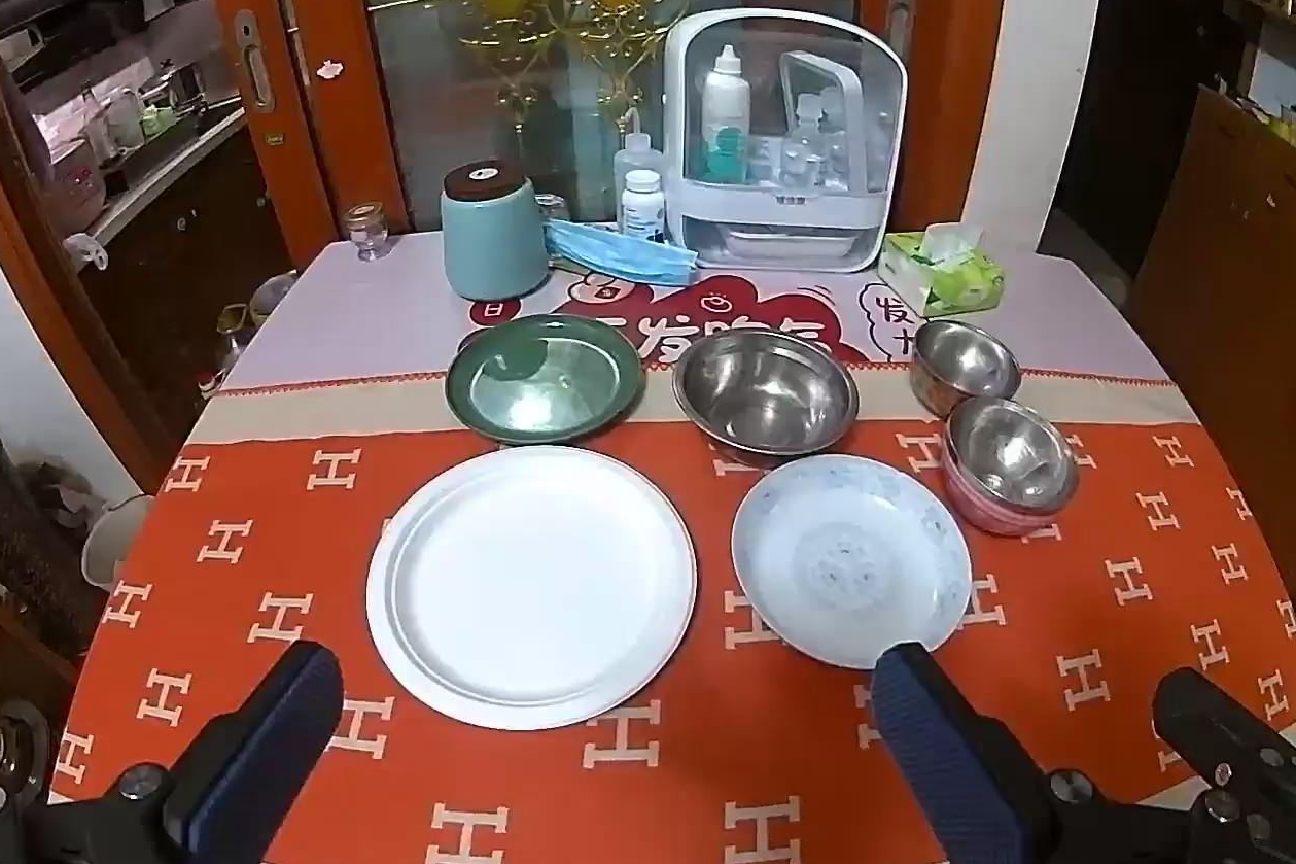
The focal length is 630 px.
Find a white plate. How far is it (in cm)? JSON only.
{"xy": [532, 586], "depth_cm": 43.4}
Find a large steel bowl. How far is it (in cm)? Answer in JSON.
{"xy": [767, 395], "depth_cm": 54.5}
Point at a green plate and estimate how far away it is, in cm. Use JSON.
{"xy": [544, 377], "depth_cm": 58.2}
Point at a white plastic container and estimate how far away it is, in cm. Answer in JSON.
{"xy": [727, 102], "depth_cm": 57.6}
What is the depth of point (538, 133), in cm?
75.9
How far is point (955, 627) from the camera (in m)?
0.362
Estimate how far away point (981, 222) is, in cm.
74.7
